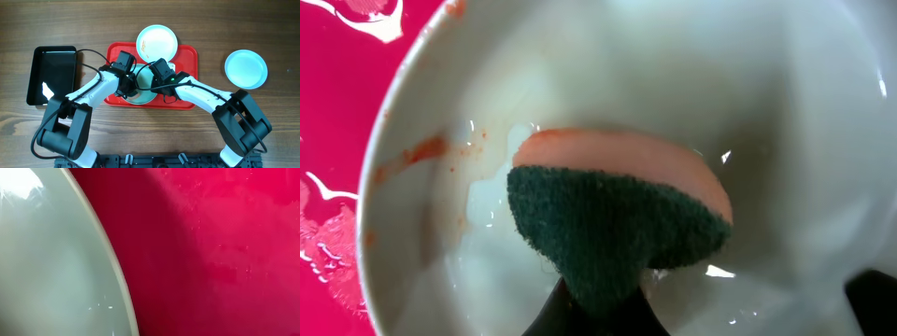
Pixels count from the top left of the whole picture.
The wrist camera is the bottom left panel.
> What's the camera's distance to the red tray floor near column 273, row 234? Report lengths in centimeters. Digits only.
8.9
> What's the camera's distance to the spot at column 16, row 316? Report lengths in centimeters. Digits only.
10.6
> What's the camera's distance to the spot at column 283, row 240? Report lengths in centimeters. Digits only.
8.9
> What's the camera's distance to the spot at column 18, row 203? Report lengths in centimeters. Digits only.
9.7
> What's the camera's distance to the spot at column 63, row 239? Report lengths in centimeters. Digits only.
9.6
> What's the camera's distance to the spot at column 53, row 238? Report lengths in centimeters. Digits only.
9.7
